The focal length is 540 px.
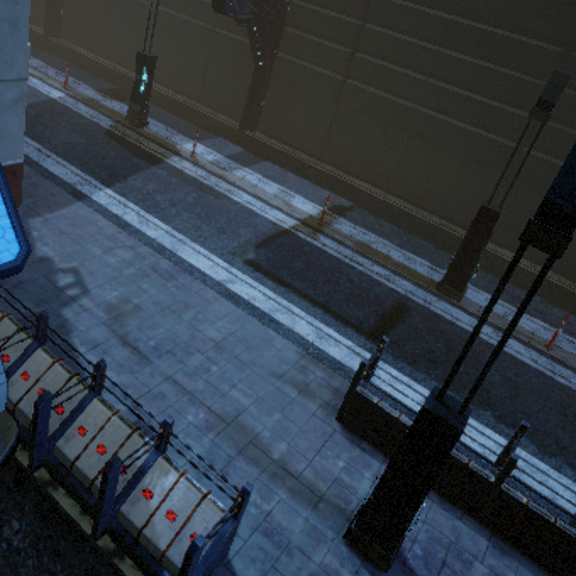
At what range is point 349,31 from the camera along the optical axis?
1722cm

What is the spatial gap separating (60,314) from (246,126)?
1289 centimetres

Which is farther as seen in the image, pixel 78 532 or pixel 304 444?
pixel 304 444

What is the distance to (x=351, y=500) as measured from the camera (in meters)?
8.20

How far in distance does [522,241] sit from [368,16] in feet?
46.5

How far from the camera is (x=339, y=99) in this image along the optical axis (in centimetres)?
1835

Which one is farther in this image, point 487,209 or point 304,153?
point 304,153

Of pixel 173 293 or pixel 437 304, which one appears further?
pixel 437 304

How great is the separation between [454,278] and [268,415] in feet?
22.1

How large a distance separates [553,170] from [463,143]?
2.60 m

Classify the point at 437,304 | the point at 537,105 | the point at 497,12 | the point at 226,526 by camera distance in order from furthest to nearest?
the point at 497,12 → the point at 437,304 → the point at 537,105 → the point at 226,526

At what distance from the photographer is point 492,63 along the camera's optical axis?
620 inches

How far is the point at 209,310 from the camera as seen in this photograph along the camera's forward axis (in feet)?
34.9

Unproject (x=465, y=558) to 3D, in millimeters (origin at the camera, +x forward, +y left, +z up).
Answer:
(8056, -2318, -3515)

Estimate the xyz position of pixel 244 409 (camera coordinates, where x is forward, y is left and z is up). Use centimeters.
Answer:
(893, 72, -185)

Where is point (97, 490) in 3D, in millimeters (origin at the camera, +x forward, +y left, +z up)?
(6773, 2318, -2381)

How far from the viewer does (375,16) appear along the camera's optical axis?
16.6m

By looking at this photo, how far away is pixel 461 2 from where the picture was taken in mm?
15498

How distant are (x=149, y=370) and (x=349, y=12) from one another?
13.9 m

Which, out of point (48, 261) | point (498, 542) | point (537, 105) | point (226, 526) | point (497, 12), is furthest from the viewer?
point (497, 12)

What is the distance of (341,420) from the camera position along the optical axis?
30.5 ft

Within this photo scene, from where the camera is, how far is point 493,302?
571 cm

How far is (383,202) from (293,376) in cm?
970
